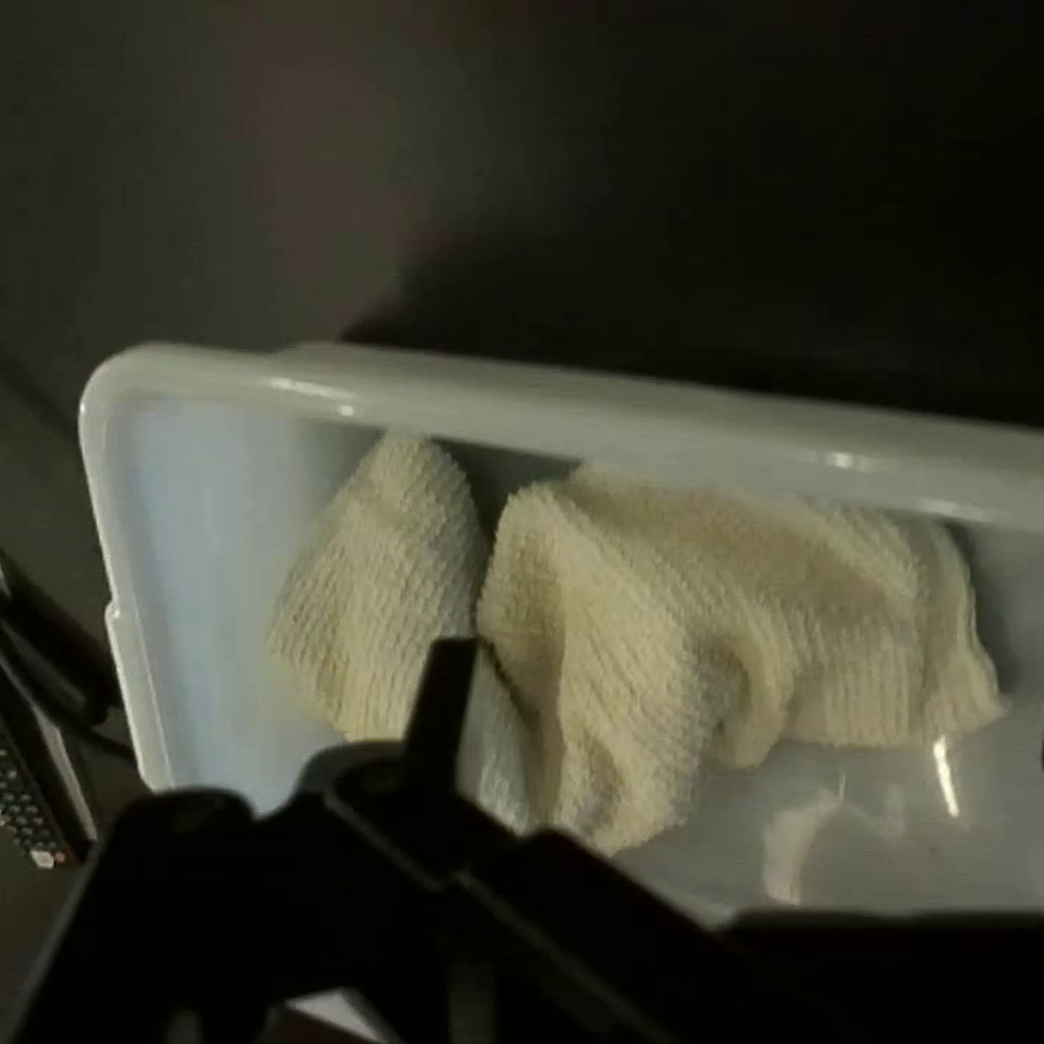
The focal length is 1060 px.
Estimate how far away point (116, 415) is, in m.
0.323
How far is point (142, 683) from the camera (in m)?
0.373
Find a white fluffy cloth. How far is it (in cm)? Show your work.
Location: (714, 621)
Opposite edges: (278, 610), (992, 719)
Size in pixels = sqrt((992 - 278)^2 + (719 - 610)^2) = 722 px
Real size ≈ 24.2 cm
Distance from the camera = focal length * real size / size in pixels = 1060 * 24.2 / 722 = 35.5 cm
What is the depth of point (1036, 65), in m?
0.279
